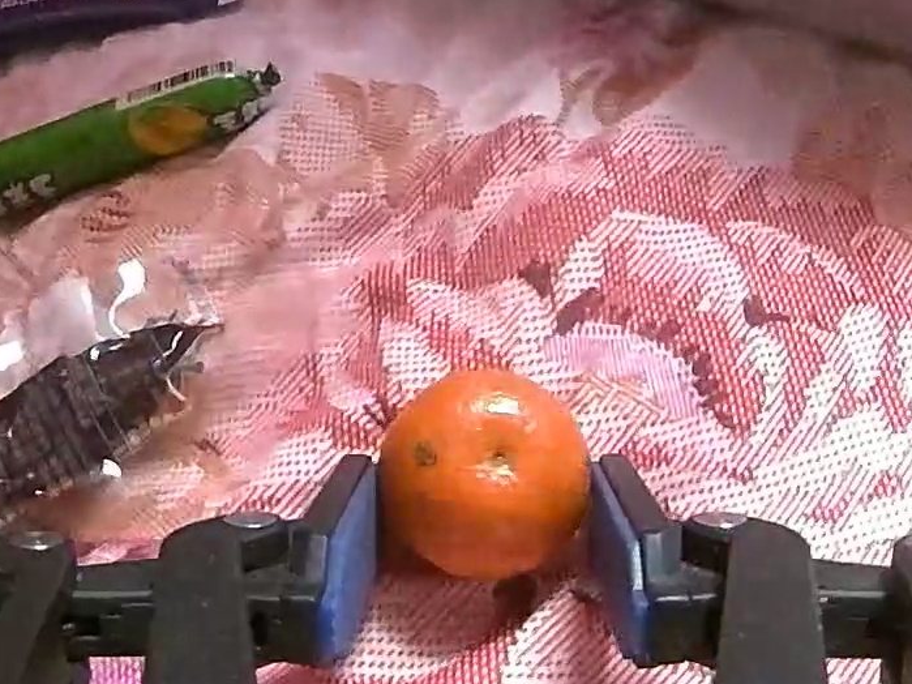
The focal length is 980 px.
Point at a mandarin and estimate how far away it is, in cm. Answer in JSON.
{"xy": [486, 474], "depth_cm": 13.3}
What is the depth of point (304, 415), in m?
0.179
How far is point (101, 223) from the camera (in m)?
0.218
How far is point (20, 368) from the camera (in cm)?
19.3
